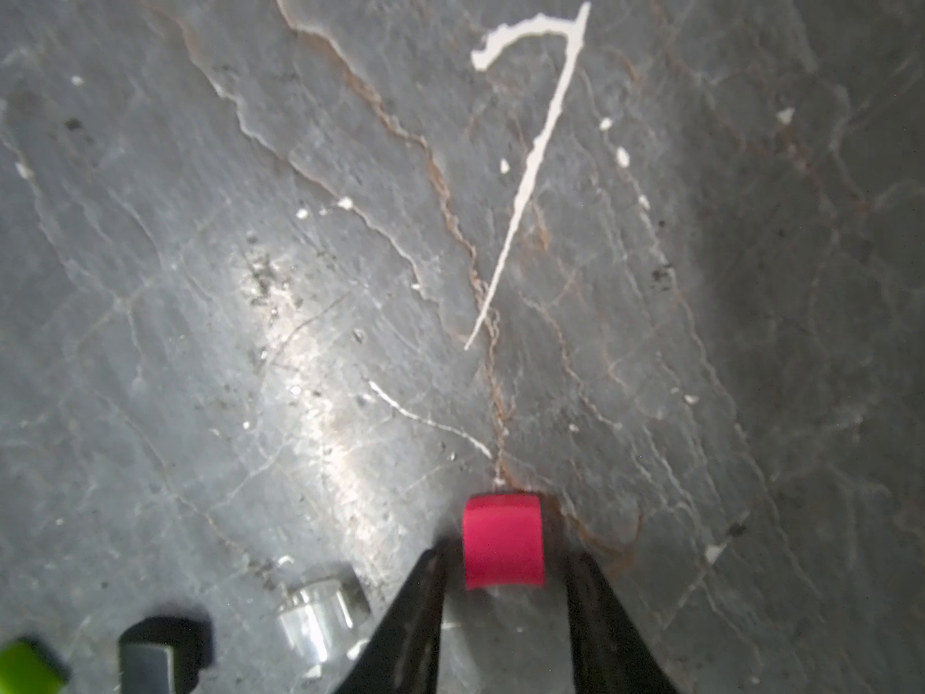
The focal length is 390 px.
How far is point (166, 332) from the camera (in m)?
0.089
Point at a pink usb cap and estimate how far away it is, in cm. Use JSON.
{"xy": [504, 538], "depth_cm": 8.9}
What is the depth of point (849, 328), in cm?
8.7
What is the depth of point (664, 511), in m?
0.094
